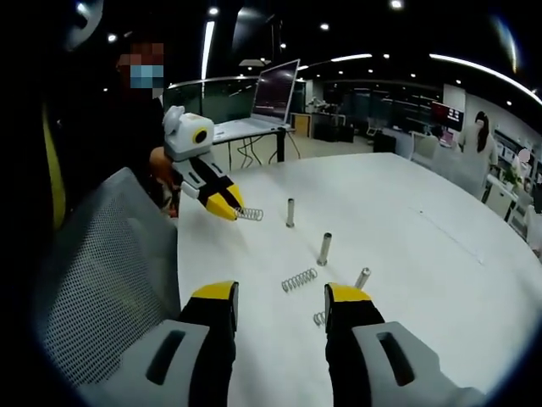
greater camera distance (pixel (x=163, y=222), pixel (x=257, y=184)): pixel (x=257, y=184)
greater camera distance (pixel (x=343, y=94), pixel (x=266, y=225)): pixel (x=343, y=94)
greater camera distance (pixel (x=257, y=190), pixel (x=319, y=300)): pixel (x=257, y=190)
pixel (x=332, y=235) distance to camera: 0.331 m
